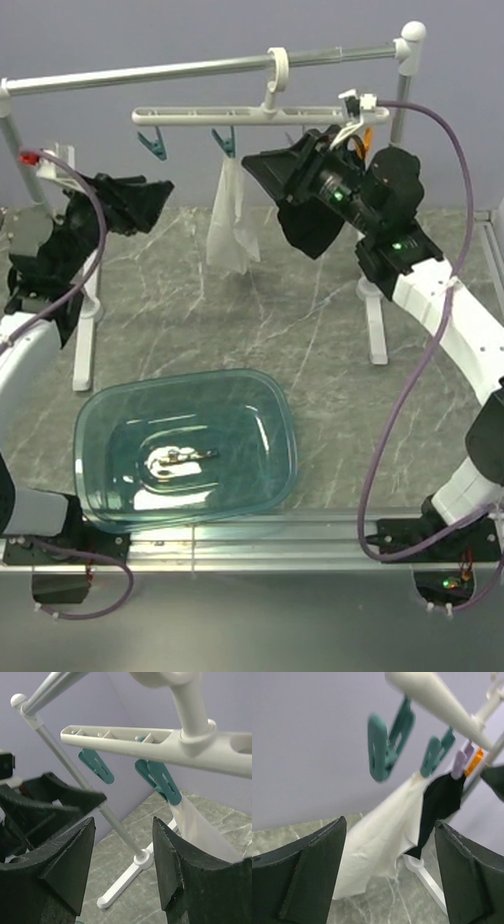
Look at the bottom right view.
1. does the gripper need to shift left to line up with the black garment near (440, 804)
Nope
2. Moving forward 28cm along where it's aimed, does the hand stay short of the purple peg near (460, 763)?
Nope
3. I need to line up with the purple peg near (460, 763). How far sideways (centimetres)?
10.8cm right
